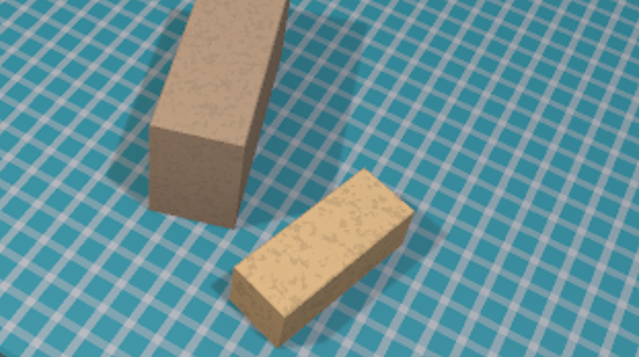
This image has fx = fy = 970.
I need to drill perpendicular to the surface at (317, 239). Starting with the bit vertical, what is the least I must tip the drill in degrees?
0
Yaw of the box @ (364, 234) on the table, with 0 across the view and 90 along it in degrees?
45
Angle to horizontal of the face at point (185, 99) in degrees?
0
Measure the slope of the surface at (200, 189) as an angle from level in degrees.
90
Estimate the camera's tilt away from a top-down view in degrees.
36
